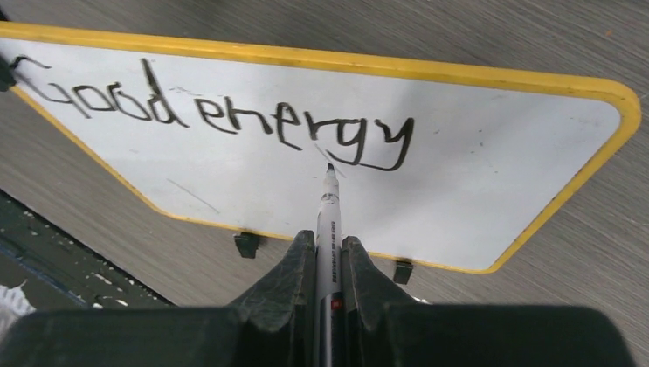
As seen in the photo, which lies farther from the camera: the spot at pixel column 597, row 70 or the spot at pixel column 37, row 294?

spot at pixel column 37, row 294

The spot at pixel column 593, row 183 and the spot at pixel column 49, row 307: which one is nearer to the camera?

spot at pixel column 593, row 183

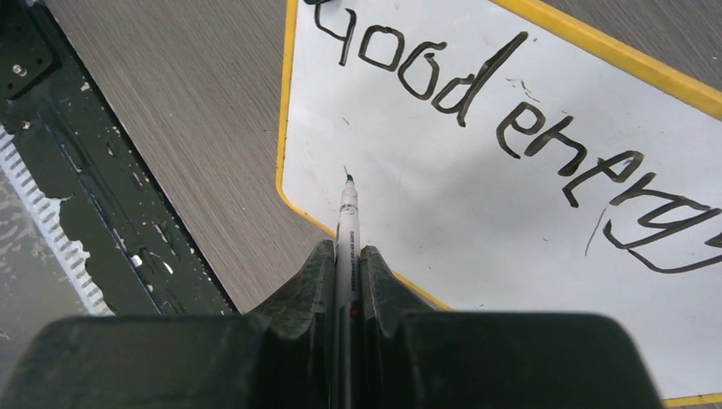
As seen in the photo, which lies farther from the camera: the spot at pixel column 283, row 318 or the spot at pixel column 101, row 152?

spot at pixel column 101, row 152

The spot at pixel column 103, row 25 and the spot at pixel column 386, row 21: which one is nearer to the camera?

spot at pixel column 386, row 21

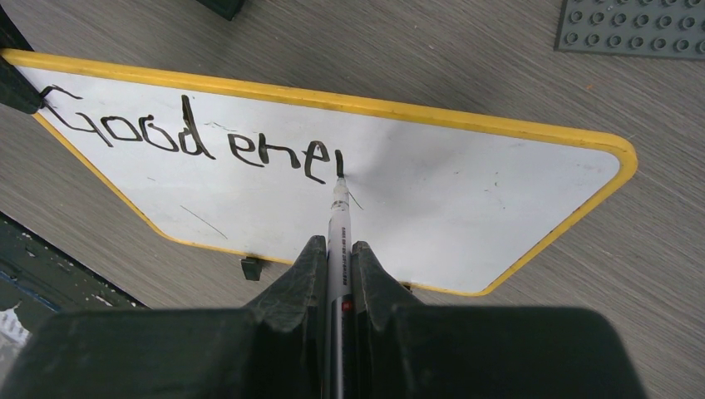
As seen in the photo, which lies farther from the camera: the spot at pixel column 383, row 194 or the spot at pixel column 361, row 258?

spot at pixel column 383, row 194

The spot at pixel column 398, row 116 and the spot at pixel column 464, row 346: which one is nearer to the camera?

spot at pixel column 464, row 346

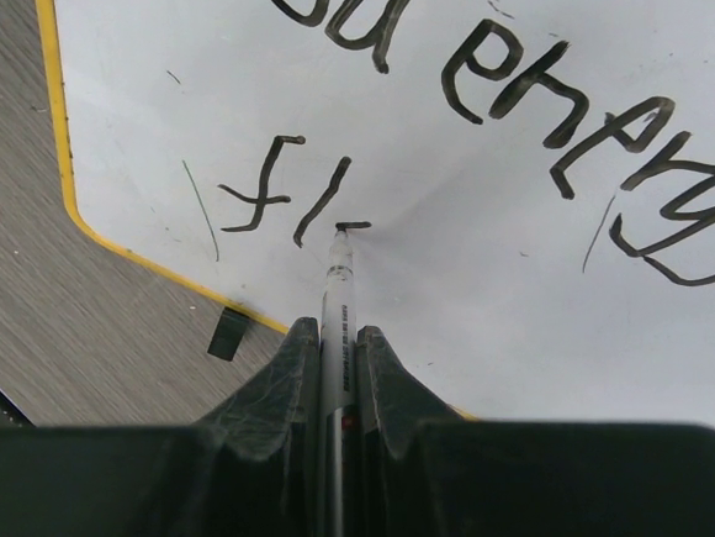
As seen in the photo, which lies farther from the camera: the spot at pixel column 557, row 62 or the spot at pixel column 260, row 414?

spot at pixel column 557, row 62

The spot at pixel column 228, row 212 and the spot at pixel column 337, row 79: which one is nearer to the camera?

spot at pixel column 337, row 79

